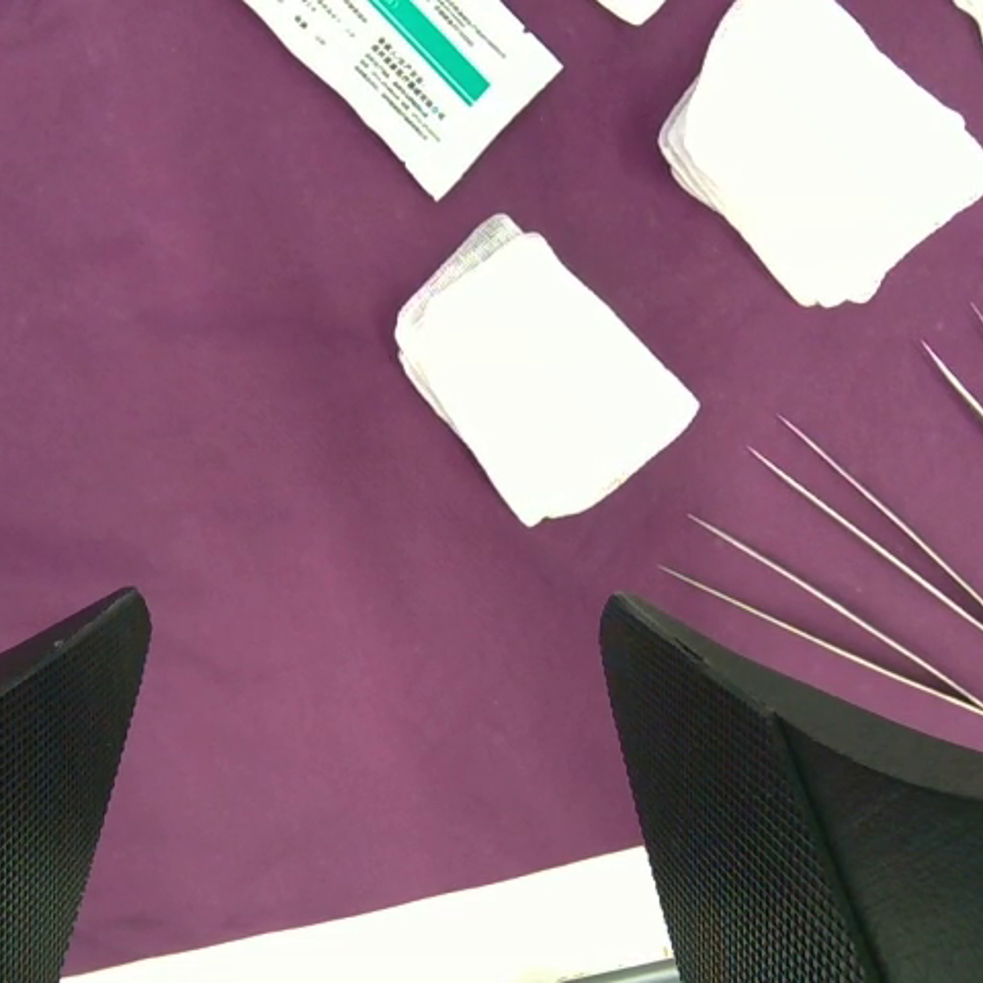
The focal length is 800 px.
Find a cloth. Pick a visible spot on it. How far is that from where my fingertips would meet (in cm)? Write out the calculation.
Where the fingertips would meet: pixel (372, 607), depth: about 14.9 cm
Cloth: pixel (799, 134), depth: about 19.4 cm
Ahead = object depth - fingertip depth = 19.4 - 14.9 = 4.5 cm
Right of the fingertips: about 10.5 cm
Down from the fingertips: about -11.0 cm
Distance = sqrt(ahead^2 + right^2 + down^2) = sqrt(4.5^2 + 10.5^2 + (-11.0)^2) = 15.9 cm
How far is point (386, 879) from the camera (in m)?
0.277
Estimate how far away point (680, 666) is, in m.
0.109
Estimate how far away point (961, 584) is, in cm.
23.7
